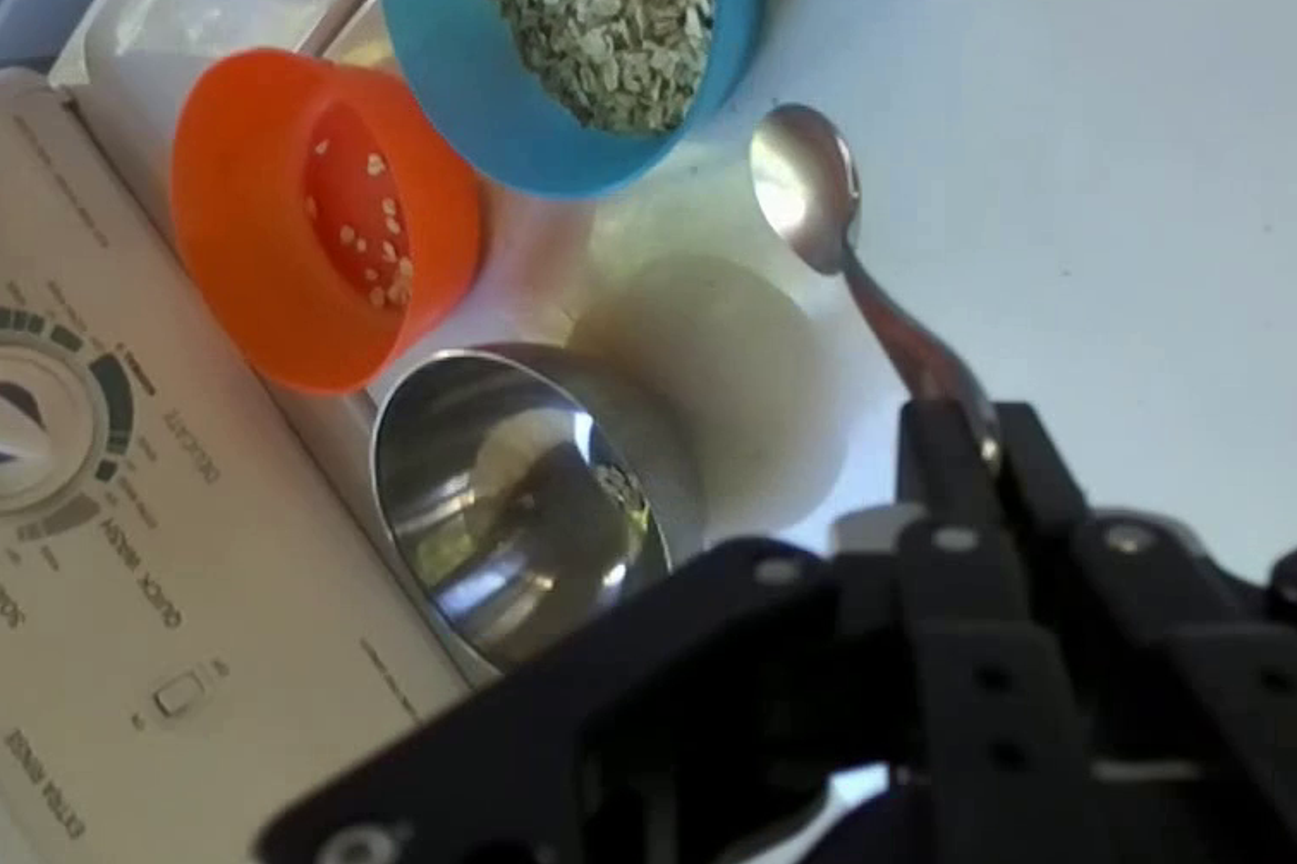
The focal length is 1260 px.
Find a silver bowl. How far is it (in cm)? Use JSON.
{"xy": [538, 497], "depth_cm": 42.9}
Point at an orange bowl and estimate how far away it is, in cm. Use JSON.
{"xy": [323, 193], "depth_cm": 47.8}
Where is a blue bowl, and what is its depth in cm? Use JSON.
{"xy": [514, 133], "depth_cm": 38.4}
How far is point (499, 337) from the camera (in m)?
0.46
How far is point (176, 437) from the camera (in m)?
0.49
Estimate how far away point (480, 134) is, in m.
0.38
